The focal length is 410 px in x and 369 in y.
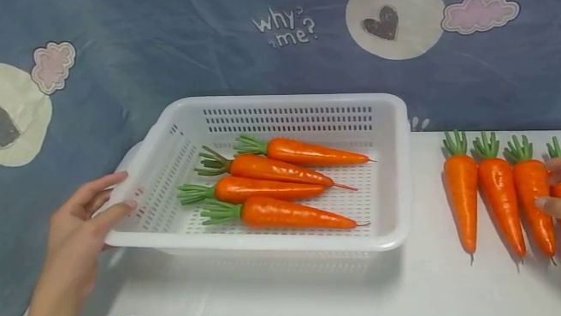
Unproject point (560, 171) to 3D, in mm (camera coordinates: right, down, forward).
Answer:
(302, 17, 409)

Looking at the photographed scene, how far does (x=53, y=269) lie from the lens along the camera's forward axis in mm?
436

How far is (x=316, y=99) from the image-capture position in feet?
1.982

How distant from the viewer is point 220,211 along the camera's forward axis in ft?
1.857

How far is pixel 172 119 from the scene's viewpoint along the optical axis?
23.91 inches

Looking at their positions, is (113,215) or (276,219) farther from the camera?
(276,219)

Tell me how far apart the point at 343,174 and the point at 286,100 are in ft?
0.490

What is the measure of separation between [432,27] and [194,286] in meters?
0.463

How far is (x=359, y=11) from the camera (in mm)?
508

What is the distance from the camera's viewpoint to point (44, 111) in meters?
0.563

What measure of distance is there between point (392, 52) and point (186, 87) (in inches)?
13.26

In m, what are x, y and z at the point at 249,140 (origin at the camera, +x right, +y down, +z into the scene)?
(-0.044, -0.030, 0.638)

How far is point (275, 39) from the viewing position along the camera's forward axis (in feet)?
1.894

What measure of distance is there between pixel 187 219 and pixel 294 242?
170mm

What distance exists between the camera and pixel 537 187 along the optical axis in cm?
47.8

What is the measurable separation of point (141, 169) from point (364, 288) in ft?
1.039

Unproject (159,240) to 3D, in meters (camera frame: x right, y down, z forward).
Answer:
(-0.136, 0.105, 0.509)

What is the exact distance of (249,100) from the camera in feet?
2.065

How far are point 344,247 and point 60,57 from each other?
18.05 inches
